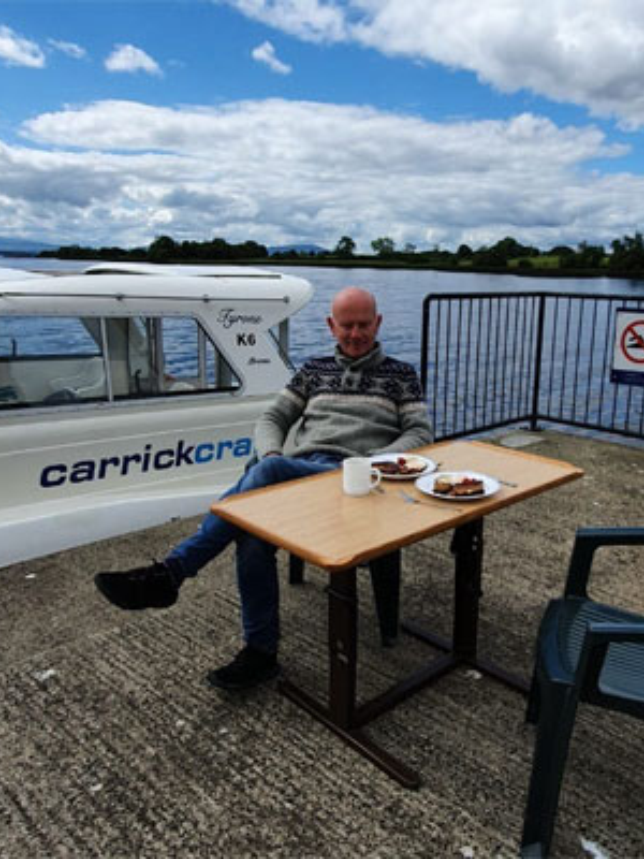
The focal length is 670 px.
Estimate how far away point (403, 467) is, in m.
2.65
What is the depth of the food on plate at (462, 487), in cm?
232.2
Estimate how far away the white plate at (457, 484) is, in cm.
241.0
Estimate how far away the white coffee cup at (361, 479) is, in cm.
233.8
